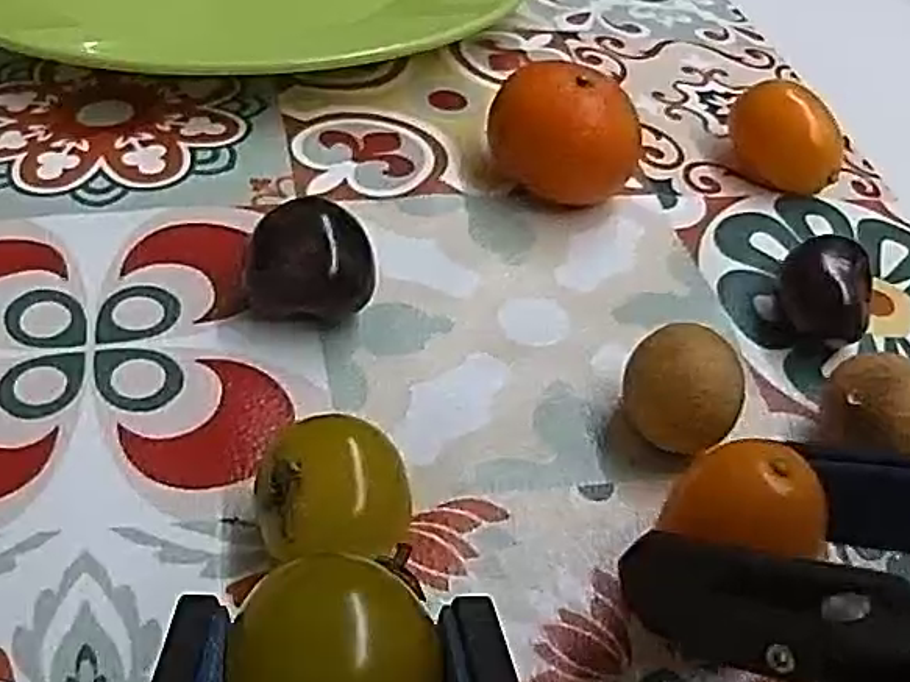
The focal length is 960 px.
**Question:** If a flash went off at the camera, which object would its light reach last, the dark round fruit at (312,267) or the yellow-green fruit at (330,674)?
**Answer:** the dark round fruit

**Question:** Splitting the image down the middle, would the right piece hold more or less of the dark round fruit at (312,267) than the left piece?
**Answer:** less

